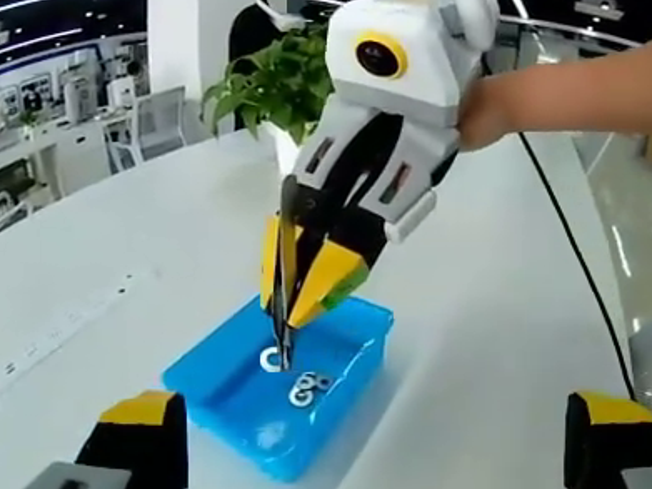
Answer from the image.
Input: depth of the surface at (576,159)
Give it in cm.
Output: 91.0cm
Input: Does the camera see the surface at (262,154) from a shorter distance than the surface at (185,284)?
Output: no
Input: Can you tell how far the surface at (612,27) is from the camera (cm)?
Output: 336.8cm
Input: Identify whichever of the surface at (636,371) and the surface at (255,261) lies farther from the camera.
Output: the surface at (255,261)
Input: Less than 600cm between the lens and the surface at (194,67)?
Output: yes
